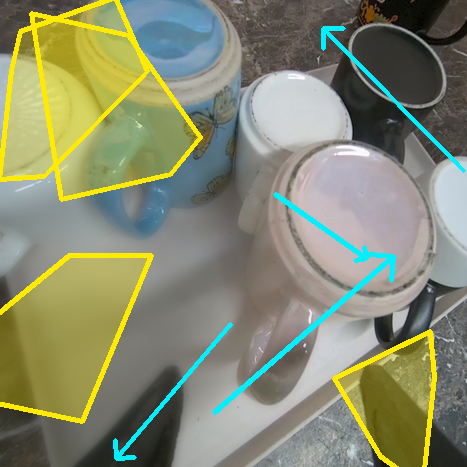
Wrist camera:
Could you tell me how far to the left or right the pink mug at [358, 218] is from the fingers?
1.6 inches right.
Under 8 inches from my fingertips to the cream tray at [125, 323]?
Yep.
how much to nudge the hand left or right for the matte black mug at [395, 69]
3.7 inches right.
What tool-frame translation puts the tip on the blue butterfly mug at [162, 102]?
2.1 inches left; 3.3 inches up; 3.1 inches forward.
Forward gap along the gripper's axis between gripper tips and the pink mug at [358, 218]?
Around 1.9 inches.
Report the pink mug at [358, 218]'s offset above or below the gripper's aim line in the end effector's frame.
1.6 inches up.
